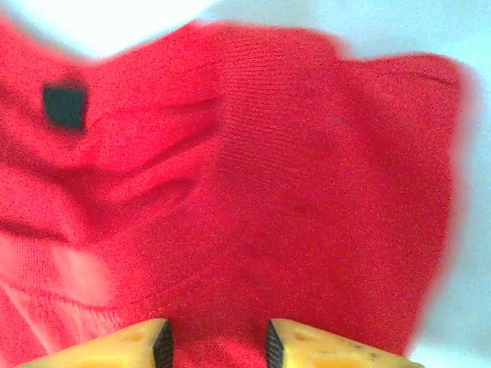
Question: How far are you from the small dark label at x=64, y=104? Measure from the fingertips. [cm] Leave out the unit.
Answer: 9.3

